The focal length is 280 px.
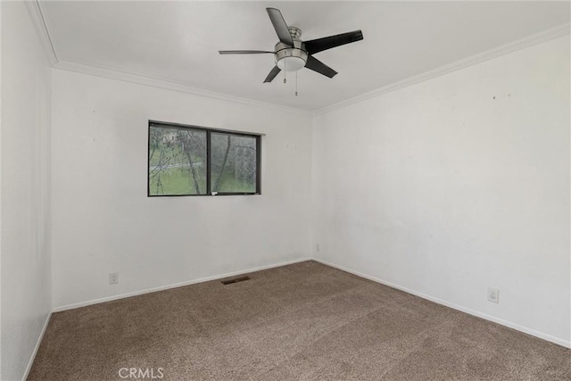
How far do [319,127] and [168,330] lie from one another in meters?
3.43

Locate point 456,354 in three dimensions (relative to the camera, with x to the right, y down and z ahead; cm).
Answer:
(125, 120, 206)

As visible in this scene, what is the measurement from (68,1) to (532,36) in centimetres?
344

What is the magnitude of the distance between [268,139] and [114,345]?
2.98 meters

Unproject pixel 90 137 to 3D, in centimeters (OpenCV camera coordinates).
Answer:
(-197, -53, 286)

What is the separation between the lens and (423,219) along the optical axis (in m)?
3.13

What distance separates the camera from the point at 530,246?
238cm

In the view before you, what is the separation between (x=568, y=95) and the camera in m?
2.18

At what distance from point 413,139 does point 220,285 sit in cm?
285

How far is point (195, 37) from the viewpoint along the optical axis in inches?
90.0

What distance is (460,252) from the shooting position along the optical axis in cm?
281

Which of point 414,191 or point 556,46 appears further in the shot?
point 414,191

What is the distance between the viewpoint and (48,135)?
101 inches

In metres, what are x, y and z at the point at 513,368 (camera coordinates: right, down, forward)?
(1.55, 1.21, 1.92)

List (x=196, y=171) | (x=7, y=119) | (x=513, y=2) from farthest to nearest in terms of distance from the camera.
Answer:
(x=196, y=171) > (x=513, y=2) > (x=7, y=119)

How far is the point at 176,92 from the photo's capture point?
3.36 metres

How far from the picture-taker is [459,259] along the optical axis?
282cm

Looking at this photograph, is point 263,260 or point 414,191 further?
point 263,260

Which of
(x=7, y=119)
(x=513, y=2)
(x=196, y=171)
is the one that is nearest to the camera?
(x=7, y=119)

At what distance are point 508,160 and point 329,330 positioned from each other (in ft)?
7.08

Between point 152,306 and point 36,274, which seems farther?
point 152,306

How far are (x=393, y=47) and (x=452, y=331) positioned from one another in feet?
8.15

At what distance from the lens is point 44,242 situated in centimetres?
238
